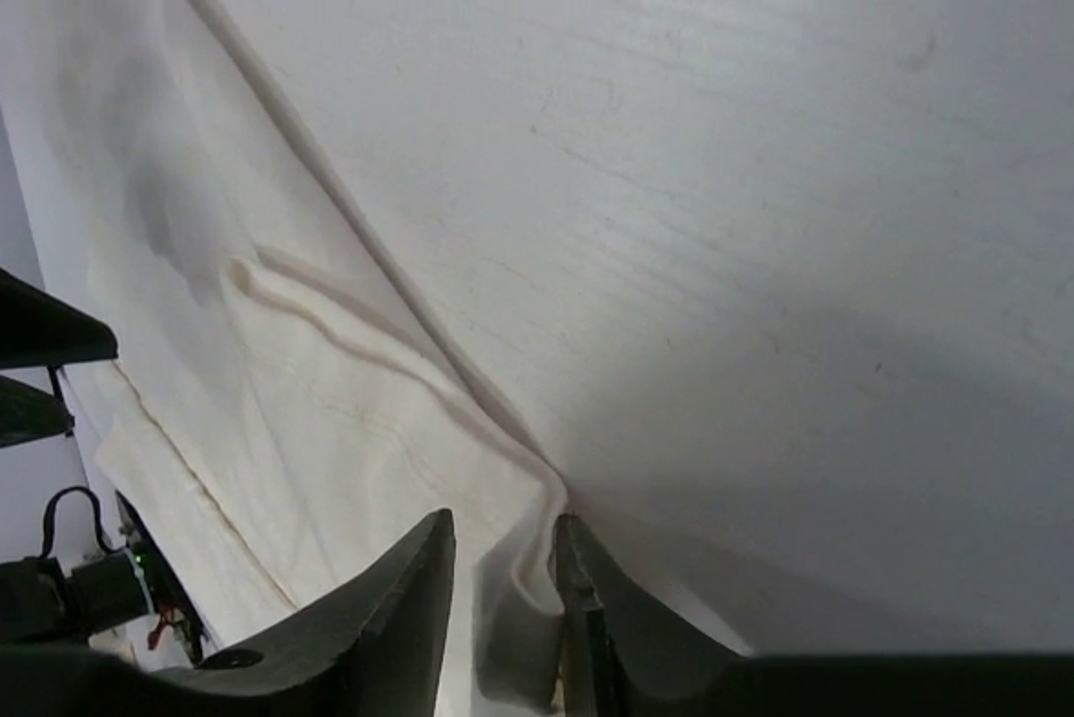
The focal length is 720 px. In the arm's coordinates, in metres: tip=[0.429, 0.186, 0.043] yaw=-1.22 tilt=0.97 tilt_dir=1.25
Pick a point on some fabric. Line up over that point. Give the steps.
Fabric: at (292, 418)
Where the gripper would land: (577, 501)
Offset right in the picture ≈ -0.092 m
Offset up in the picture ≈ 0.003 m
Picture right, in the arm's axes = (cos(yaw), sin(yaw)) = (cos(-1.22), sin(-1.22)) = (0.344, -0.939)
Picture up, in the arm's axes = (-sin(yaw), cos(yaw)) = (0.939, 0.344)
Move = offset right · picture right + offset up · picture up = -0.092 · (0.344, -0.939) + 0.003 · (0.939, 0.344) = (-0.029, 0.087) m
Target = tip + move = (0.429, 0.186) + (-0.029, 0.087) = (0.400, 0.273) m
Distance to move = √((-0.029)² + 0.087²) = 0.092 m
Lined up already (within 0.02 m)? 0.092 ≥ 0.02, so no
